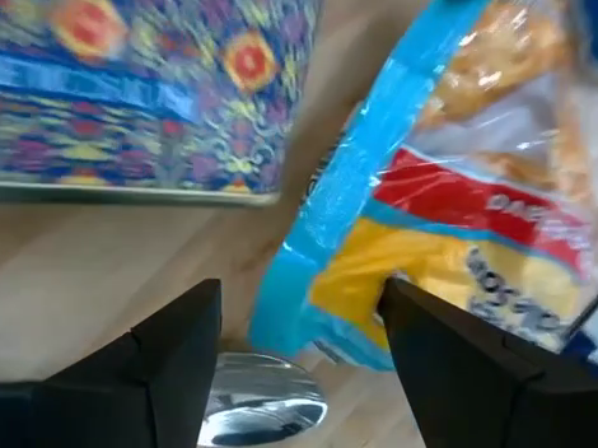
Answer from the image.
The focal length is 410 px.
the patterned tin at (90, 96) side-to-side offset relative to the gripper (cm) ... left: 3.2
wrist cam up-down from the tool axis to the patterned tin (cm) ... up: 5.3
